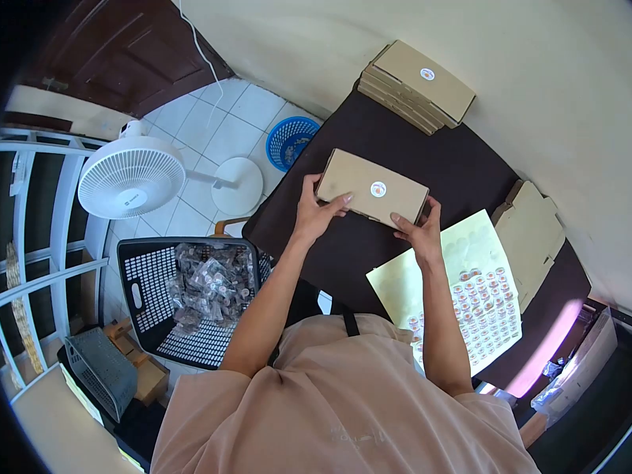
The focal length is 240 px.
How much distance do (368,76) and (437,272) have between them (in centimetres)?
41.8

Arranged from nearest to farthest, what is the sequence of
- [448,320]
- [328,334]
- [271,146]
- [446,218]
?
[448,320] < [328,334] < [446,218] < [271,146]

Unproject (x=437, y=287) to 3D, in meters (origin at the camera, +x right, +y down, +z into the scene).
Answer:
(0.209, 0.087, 0.377)

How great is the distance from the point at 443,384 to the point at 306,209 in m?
0.39

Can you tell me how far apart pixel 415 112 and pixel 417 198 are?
19.4 centimetres

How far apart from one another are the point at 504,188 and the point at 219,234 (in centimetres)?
99.1

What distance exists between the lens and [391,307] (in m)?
0.55

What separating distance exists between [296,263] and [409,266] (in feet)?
0.92

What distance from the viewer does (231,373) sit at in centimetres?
28.0

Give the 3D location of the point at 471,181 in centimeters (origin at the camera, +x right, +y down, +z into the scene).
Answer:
(37.8, -14.4, 50.0)

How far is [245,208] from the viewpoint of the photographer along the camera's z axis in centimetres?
138.8

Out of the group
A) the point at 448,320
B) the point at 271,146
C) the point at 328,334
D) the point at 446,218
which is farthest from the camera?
the point at 271,146

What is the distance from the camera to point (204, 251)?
3.056 ft

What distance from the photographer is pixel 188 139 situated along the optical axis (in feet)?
4.63

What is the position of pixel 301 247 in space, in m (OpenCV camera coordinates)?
(-0.024, 0.017, 0.423)

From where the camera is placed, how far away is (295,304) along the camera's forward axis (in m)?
1.05

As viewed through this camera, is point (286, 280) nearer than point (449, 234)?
Yes

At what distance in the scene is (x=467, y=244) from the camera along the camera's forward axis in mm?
483

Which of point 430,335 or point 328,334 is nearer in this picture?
point 430,335

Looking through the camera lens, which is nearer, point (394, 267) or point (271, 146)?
point (394, 267)

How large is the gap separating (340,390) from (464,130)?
1.966ft

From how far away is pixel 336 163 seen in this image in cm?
45.3

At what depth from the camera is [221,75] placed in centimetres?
126.5
